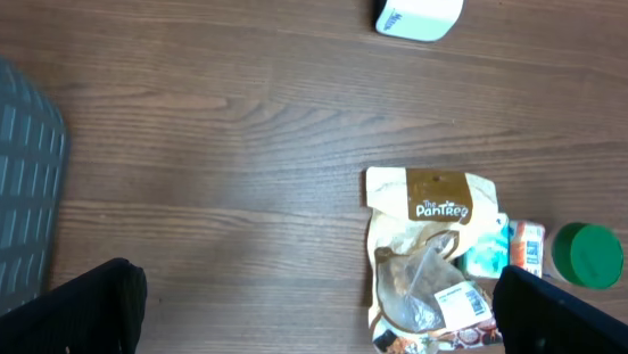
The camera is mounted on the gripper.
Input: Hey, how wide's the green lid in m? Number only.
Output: 0.072
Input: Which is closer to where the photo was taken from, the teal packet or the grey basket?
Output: grey basket
